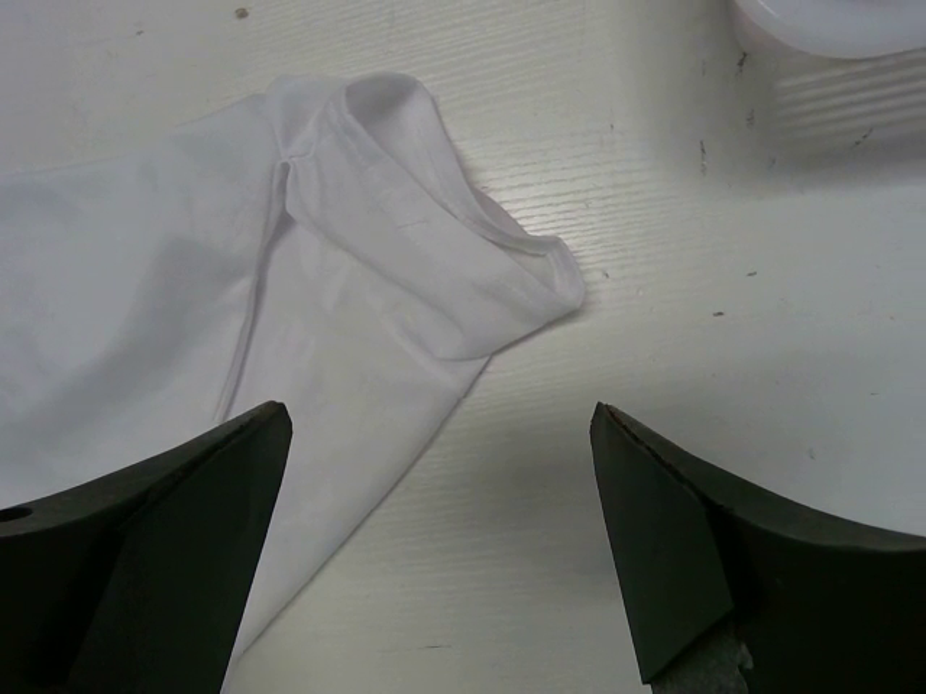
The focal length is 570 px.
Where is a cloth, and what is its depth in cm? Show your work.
Pixel: (300, 252)
Edge pixels: (78, 167), (397, 477)
Span in the image = sqrt((397 - 78)^2 + (477 - 167)^2) = 445 px
True span ≈ 23.0 cm
Depth = focal length * true span / span in the image = 570 * 23.0 / 445 = 29.5 cm
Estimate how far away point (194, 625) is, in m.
0.098
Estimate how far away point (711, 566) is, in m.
0.081
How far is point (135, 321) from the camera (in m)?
0.291
